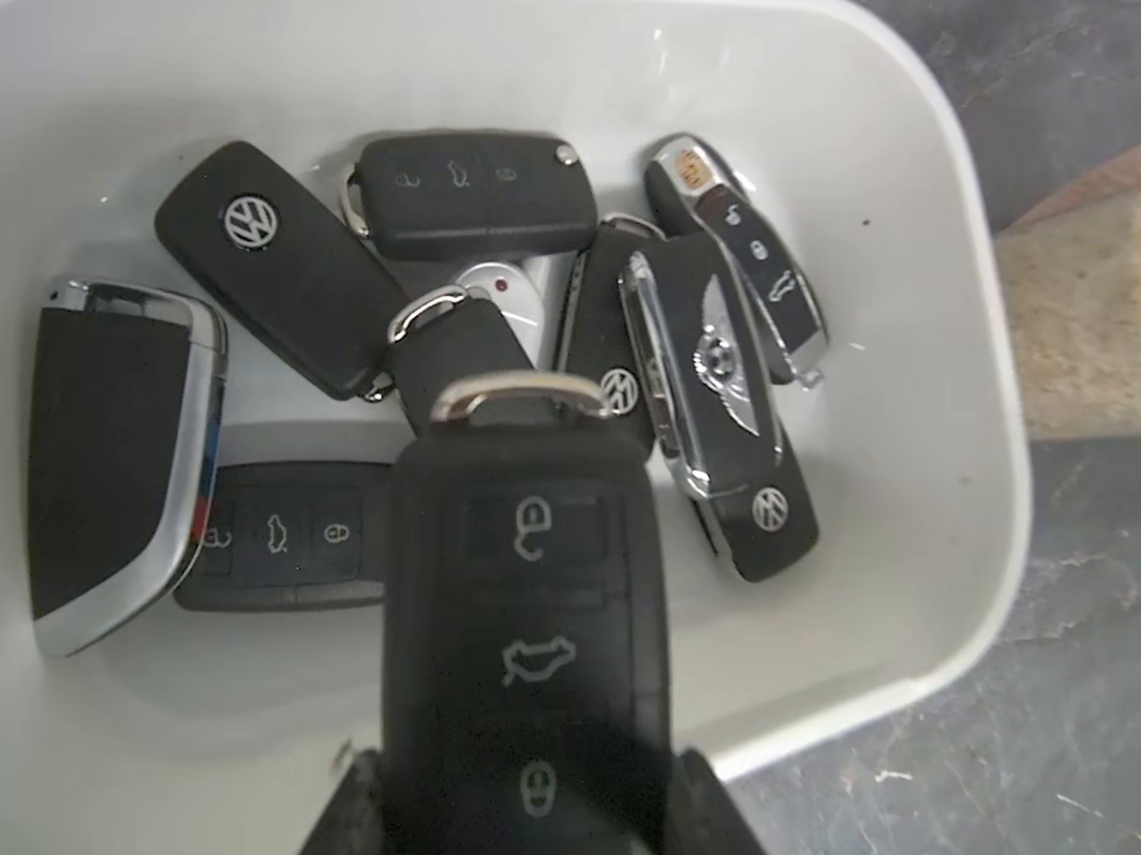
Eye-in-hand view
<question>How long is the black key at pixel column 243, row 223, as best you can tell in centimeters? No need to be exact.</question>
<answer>About 6 cm.</answer>
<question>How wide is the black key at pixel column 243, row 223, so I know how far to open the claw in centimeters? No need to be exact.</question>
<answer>About 3 cm.</answer>
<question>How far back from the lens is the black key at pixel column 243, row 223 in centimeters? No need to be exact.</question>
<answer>About 18 cm.</answer>
